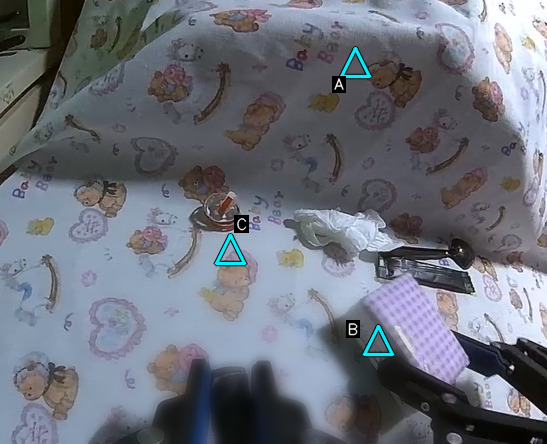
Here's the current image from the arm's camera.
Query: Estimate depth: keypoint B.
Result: 18.0 cm
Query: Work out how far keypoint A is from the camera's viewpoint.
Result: 18.6 cm
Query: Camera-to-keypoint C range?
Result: 22.2 cm
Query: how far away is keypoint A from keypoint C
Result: 14.0 cm
